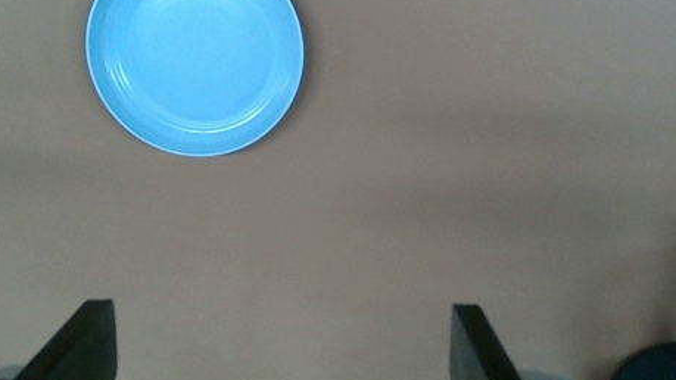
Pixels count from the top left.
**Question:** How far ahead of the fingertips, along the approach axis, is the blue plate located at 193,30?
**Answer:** About 38.5 centimetres, forward only.

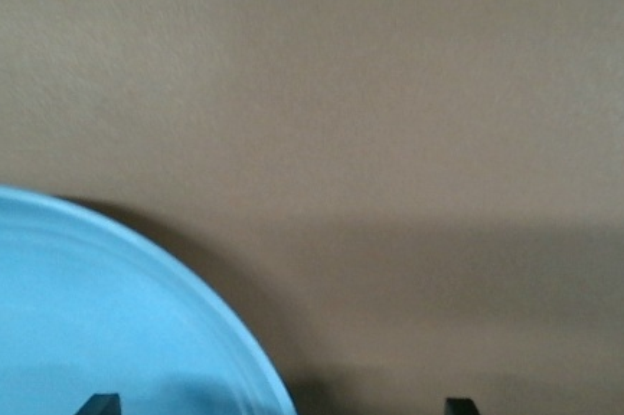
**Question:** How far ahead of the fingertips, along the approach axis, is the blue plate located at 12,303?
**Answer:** About 0.9 centimetres, forward only.

